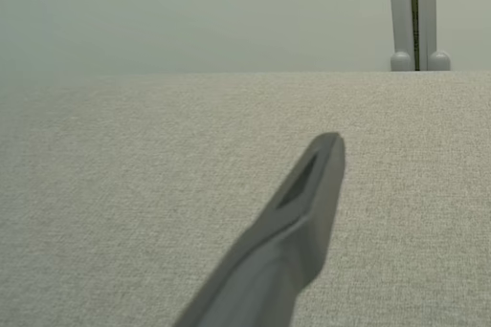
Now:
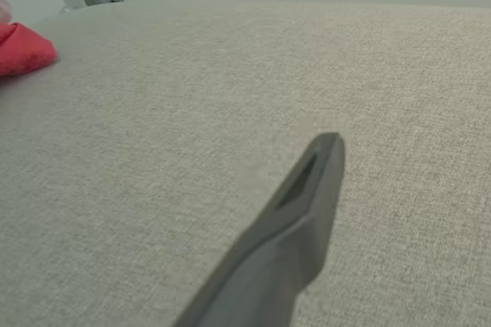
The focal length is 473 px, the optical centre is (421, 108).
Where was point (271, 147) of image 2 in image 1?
[122, 181]
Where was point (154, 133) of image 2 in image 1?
[20, 183]
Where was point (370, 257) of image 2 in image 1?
[196, 234]
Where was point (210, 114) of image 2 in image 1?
[68, 164]
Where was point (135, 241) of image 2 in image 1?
[17, 253]
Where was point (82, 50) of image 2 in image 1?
out of view
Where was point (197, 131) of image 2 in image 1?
[59, 177]
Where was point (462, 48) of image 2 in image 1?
[273, 102]
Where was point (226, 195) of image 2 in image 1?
[88, 215]
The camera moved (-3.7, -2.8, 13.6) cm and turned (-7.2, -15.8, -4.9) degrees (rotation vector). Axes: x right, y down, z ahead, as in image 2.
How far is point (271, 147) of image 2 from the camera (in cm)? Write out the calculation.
In image 1: (122, 181)
Lens distortion: small
With the camera's turn undone = (122, 181) rotated by (7.2, 15.8, 4.9) degrees = (280, 98)
Disparity in y = 98 - 147 = -49 px
Pixels from centre = 98 - 108 = -10 px
Depth = (focal length × move down - pixels from centre × move ahead) / disparity = (473 × (-2.8) - (-10) × 13.6) / (-49) = (-1324.4 - (-136)) / (-49) = -1188.4 / (-49) = 24.3 cm
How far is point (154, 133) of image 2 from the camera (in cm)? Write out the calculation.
In image 1: (20, 183)
Lens distortion: too large to triangulate
Depth by eye ≈ 26.9 cm
